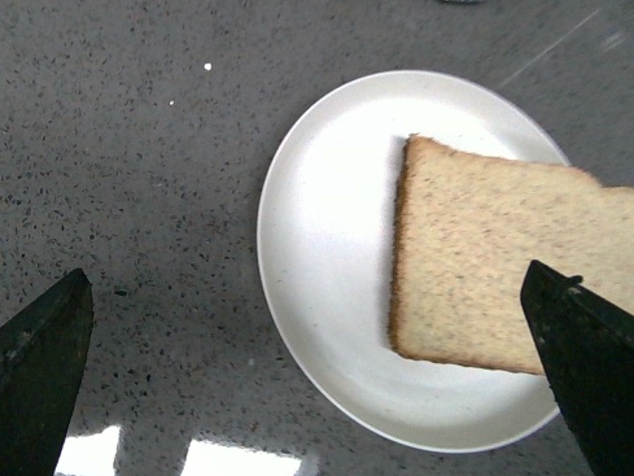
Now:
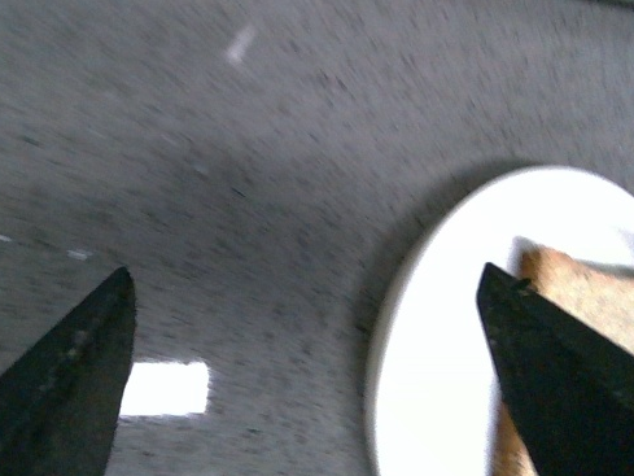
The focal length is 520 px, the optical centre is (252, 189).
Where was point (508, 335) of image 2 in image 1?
on the gripper
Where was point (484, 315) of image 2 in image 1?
on the gripper
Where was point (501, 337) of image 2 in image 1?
on the gripper
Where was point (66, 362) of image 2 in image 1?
on the gripper
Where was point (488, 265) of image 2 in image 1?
on the gripper
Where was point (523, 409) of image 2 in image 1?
on the gripper
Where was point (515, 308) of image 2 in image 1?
on the gripper
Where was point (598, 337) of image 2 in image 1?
on the gripper
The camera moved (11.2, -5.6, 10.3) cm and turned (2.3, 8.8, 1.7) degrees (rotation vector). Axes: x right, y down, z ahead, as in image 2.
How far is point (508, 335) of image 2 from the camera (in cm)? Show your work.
In image 1: it moves with the camera, so can't triangulate
Depth ≈ 9.0 cm
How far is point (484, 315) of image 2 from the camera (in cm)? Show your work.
In image 1: it moves with the camera, so can't triangulate
Depth ≈ 9.9 cm
